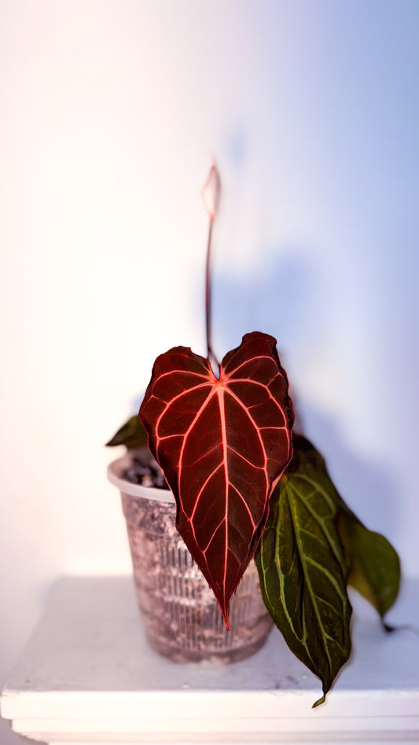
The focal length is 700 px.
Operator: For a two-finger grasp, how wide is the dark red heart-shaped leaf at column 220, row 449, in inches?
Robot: 3.0 in
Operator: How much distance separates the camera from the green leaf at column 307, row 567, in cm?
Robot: 42.6 cm
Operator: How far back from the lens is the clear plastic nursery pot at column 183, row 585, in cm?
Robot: 45.5 cm
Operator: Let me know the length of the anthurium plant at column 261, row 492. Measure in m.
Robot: 0.281 m
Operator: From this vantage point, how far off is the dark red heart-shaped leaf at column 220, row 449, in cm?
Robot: 38.8 cm
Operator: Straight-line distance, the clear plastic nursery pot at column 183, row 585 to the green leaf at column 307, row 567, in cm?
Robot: 8.4 cm
